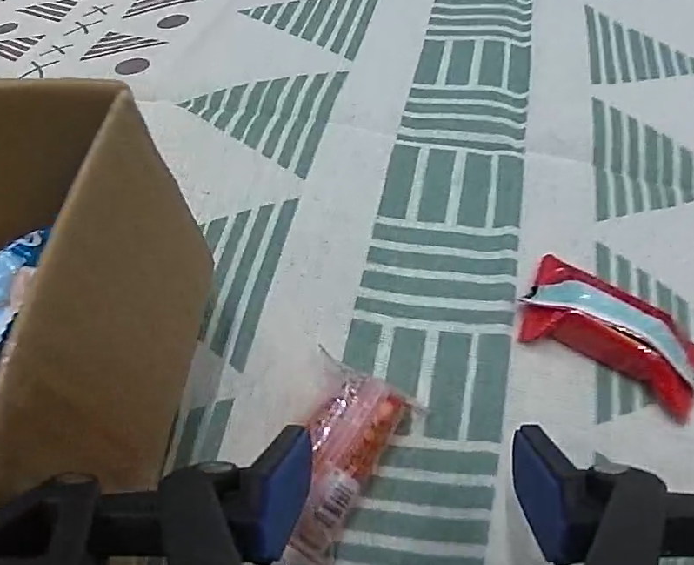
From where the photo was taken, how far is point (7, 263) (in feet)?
0.510

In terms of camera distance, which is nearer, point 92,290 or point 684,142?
point 92,290

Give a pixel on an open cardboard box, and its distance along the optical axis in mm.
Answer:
[99, 262], 130 mm

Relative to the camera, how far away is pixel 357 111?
0.274 metres

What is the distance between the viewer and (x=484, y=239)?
9.19 inches

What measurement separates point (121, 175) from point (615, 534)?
119 mm

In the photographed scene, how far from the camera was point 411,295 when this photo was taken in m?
0.222

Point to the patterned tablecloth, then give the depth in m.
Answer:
[483, 53], 0.294 m

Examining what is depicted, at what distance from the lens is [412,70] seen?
0.289m

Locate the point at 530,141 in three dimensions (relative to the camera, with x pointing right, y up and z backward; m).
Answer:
(0.077, 0.060, -0.260)

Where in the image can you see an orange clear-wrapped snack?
[347,454]

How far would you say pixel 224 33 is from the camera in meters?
0.311

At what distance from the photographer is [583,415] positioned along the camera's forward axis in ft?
0.633

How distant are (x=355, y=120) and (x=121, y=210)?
0.501 feet

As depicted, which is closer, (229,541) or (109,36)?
(229,541)

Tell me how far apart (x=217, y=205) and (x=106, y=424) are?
126 millimetres

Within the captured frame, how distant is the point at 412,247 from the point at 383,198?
1.00 inches

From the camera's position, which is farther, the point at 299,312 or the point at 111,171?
the point at 299,312

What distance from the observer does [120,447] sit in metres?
0.143

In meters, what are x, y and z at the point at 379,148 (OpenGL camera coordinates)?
(0.013, 0.055, -0.261)
